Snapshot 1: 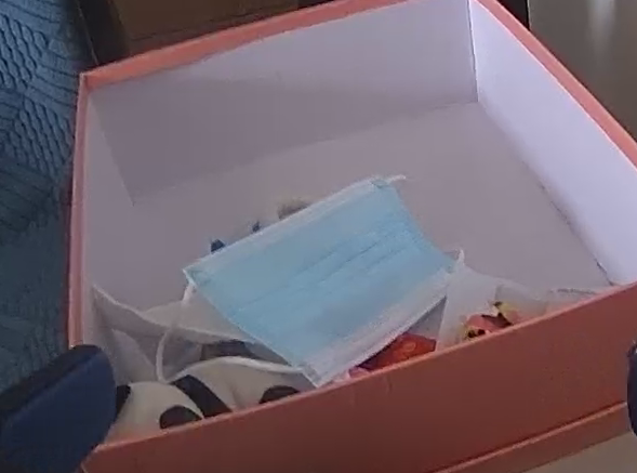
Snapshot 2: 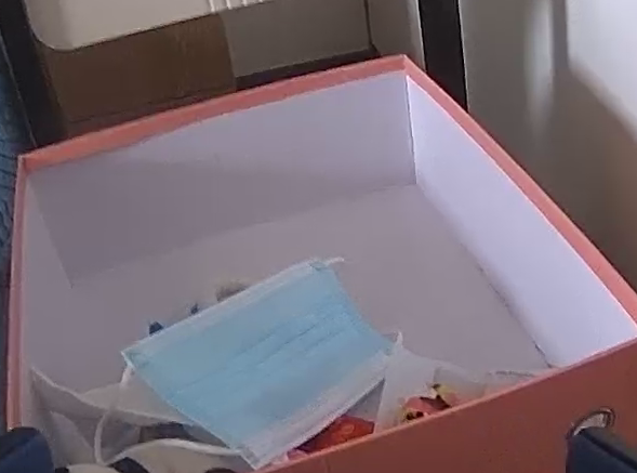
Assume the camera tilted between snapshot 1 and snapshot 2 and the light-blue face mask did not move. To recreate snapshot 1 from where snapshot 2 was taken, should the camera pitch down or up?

down

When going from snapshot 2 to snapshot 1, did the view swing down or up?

down

